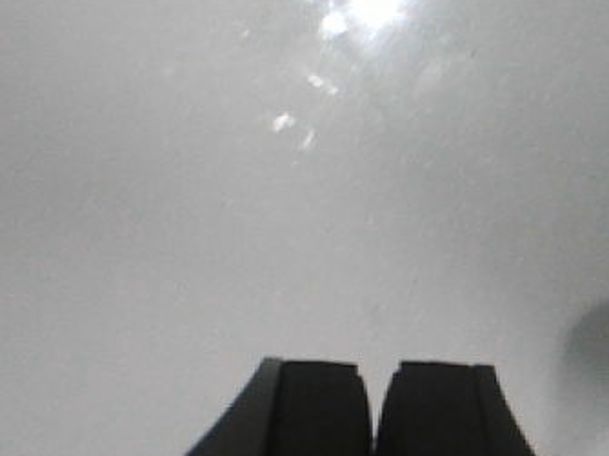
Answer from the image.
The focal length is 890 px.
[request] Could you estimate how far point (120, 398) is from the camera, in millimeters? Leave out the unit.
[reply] 322
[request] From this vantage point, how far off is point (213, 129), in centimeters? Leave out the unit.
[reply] 34.5
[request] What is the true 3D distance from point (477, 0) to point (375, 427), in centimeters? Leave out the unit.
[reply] 28.4
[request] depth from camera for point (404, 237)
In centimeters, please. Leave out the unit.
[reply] 33.4
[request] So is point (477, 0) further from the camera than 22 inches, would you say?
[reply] no
